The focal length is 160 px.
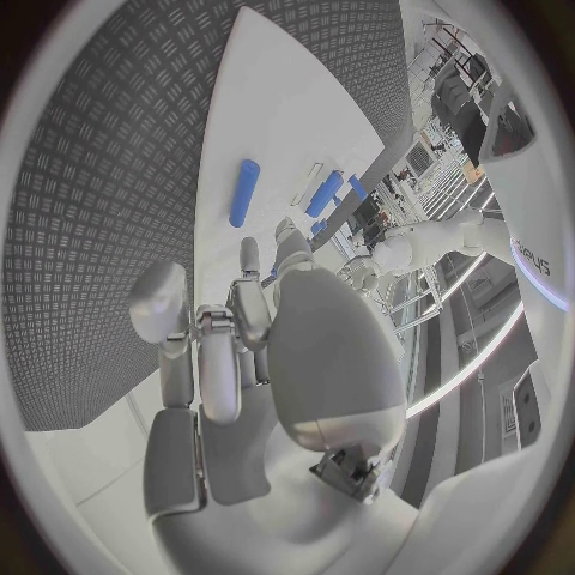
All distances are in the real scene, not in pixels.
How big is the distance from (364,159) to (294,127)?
9.15 inches

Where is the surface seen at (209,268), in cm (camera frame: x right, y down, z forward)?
(-9.2, -1.8, 19.3)

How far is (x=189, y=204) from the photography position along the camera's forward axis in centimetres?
10.8

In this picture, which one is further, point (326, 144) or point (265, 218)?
point (265, 218)

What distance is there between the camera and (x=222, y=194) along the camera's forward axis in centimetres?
11.8

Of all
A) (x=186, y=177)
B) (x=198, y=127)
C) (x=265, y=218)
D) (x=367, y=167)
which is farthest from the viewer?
(x=367, y=167)

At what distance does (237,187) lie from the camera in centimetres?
11.2

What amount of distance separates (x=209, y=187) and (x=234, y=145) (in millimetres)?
31

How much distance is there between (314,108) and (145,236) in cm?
15.8

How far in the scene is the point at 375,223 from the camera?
162.4cm

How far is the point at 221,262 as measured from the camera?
20.3 centimetres

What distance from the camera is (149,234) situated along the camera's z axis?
0.317ft

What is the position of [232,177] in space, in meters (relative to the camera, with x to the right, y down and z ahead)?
(-0.038, -0.069, 0.112)

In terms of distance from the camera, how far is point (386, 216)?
1.507 metres

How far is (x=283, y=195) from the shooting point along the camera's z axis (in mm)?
181

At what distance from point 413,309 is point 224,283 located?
9.970ft

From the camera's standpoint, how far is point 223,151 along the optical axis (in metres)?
0.089

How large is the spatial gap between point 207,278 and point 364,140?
293 mm

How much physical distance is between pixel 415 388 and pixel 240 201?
8.672 ft

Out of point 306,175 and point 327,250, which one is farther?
point 327,250

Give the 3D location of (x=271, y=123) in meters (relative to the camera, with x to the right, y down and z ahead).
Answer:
(-0.007, -0.094, 0.093)

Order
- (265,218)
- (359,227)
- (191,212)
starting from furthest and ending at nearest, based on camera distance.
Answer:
(359,227)
(265,218)
(191,212)

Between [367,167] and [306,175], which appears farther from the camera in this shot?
[367,167]
